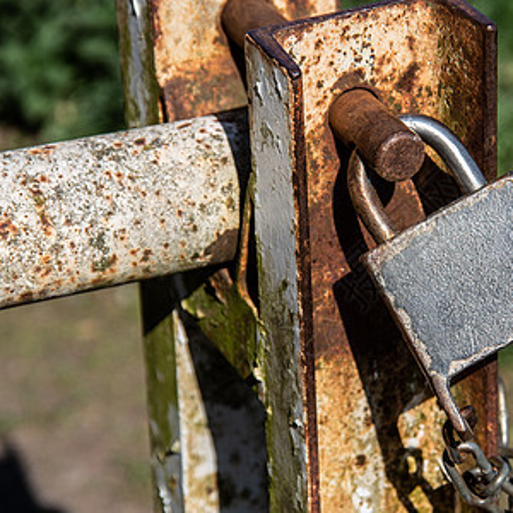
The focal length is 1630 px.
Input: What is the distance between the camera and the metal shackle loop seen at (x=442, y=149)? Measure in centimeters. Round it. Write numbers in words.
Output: forty-eight centimetres
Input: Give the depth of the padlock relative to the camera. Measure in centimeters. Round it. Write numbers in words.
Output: forty-seven centimetres
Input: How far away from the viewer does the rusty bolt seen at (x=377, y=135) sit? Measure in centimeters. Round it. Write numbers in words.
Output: forty-six centimetres
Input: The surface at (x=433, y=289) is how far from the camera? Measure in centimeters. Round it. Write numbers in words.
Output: forty-seven centimetres
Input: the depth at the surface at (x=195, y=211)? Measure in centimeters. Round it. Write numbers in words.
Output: forty-nine centimetres
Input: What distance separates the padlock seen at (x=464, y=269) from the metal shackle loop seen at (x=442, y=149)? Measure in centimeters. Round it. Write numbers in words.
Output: four centimetres
